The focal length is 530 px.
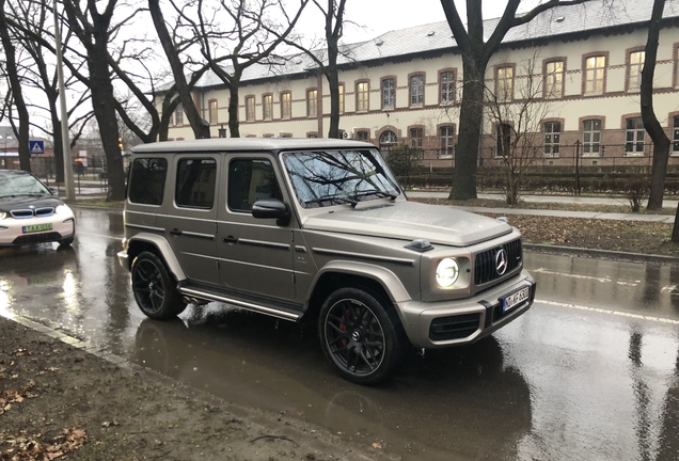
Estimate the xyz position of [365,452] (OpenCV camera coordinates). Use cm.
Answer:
(17, 143, 338)

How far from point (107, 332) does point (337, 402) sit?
320 centimetres

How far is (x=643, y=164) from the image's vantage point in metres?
29.8

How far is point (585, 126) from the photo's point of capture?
113 ft

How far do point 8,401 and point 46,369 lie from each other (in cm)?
68

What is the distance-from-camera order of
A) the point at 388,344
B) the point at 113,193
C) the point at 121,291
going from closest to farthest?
the point at 388,344 → the point at 121,291 → the point at 113,193

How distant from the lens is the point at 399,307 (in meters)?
4.04

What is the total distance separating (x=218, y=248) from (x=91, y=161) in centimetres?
5100

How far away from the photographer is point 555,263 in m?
9.59

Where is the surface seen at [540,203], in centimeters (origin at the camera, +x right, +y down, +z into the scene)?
(707, -96, 1852)

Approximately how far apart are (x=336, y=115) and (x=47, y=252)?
48.7 feet

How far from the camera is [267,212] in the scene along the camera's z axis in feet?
14.9

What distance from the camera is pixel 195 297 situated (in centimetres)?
561

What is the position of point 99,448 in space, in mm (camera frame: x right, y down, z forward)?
(-1517, 1382, 3336)

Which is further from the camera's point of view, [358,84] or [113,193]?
[358,84]

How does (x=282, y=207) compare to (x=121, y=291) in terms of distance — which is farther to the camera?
(x=121, y=291)

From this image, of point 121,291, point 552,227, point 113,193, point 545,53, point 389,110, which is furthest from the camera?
point 389,110

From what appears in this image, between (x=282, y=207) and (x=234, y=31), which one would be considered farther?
(x=234, y=31)

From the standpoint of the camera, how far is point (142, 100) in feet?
82.2

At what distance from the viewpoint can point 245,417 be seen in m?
3.85

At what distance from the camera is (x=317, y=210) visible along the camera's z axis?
15.7ft

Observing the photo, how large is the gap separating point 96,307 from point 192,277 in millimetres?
2103

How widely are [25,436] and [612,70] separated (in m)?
37.1
